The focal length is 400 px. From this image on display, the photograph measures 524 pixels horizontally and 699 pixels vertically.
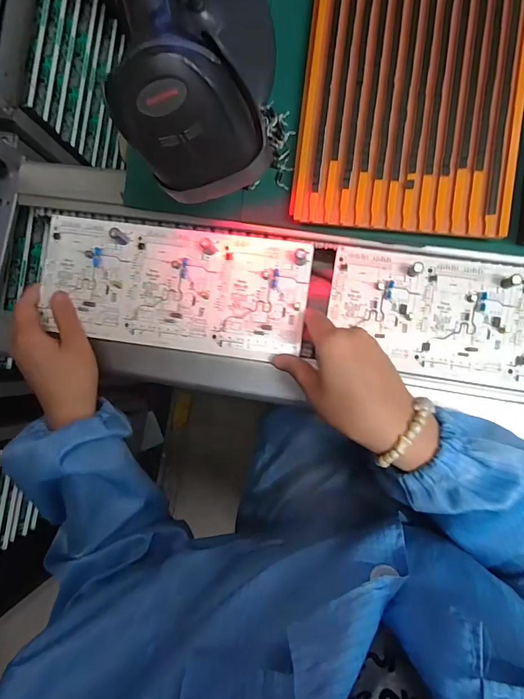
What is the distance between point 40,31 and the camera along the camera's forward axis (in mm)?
525

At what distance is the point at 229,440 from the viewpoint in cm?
117.9

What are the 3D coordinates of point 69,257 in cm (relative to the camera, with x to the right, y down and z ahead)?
(-18.8, -8.9, 38.6)

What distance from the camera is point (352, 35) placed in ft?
1.161

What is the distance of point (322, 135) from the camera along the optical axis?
35.6cm

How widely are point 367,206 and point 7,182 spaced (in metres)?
0.412

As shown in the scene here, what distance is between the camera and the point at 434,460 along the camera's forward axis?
0.910 ft

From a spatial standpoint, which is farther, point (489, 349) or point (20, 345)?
point (489, 349)

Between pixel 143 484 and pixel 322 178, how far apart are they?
0.337 meters

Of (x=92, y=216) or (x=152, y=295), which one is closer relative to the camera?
(x=152, y=295)

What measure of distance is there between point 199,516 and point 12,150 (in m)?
0.982

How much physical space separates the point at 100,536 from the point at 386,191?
41.3 cm

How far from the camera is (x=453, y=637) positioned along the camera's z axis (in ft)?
0.692

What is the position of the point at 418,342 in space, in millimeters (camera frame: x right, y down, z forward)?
(151, -7, 382)

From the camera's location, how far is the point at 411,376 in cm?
38.4

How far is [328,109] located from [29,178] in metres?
0.327

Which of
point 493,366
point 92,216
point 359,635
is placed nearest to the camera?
point 359,635

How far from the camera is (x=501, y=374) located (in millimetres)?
372

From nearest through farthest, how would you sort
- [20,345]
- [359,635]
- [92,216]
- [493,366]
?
[359,635] < [20,345] < [493,366] < [92,216]

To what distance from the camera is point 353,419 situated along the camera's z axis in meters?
0.292

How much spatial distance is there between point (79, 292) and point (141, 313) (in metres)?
0.065

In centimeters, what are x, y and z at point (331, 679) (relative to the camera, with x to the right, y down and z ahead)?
(3.5, 16.8, 20.2)
